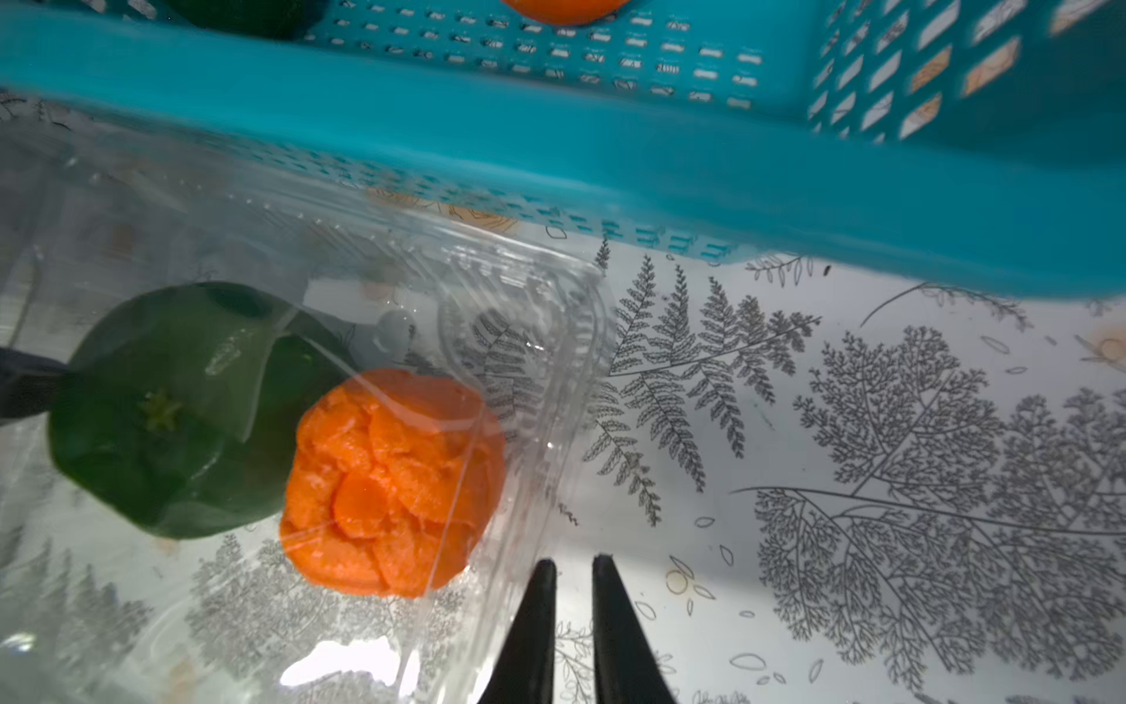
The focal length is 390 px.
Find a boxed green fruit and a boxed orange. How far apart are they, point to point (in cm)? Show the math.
Boxed green fruit: pixel (170, 415), depth ~ 11.0 cm
Boxed orange: pixel (396, 481), depth ~ 11.3 cm
Difference across the image ~ 6.5 cm
Depth difference = 11.3 - 11.0 = 0.3 cm
Total distance = sqrt(difference across the image**2 + depth difference**2) = sqrt(6.5**2 + 0.3**2) = 6.5 cm
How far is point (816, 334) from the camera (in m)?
0.142
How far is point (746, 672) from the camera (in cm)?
13.2
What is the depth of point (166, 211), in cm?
19.2
